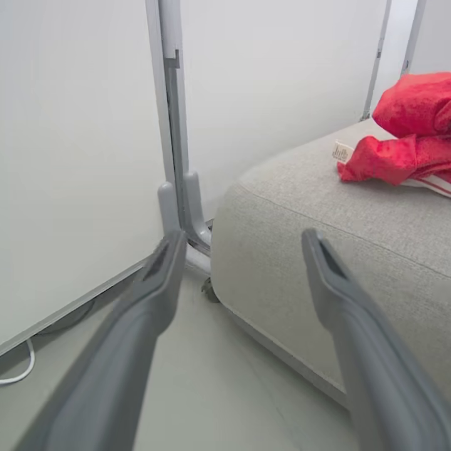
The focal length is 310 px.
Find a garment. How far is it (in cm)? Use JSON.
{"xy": [443, 108], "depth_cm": 33.5}
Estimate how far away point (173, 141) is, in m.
0.694
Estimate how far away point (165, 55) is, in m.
0.589
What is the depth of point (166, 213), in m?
0.723
